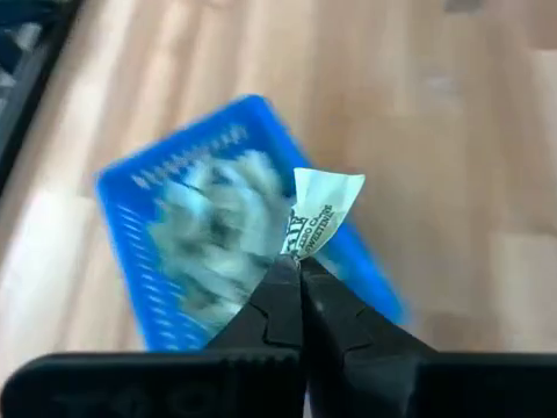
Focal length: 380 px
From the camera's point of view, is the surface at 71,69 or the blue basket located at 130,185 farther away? The surface at 71,69 is further.
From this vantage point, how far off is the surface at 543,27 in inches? It's about 11.2 inches away.
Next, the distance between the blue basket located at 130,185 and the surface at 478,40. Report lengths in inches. My estimate is 10.8 inches.
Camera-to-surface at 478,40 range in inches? Roughly 11.4 inches.
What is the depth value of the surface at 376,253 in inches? I'd say 9.3 inches.
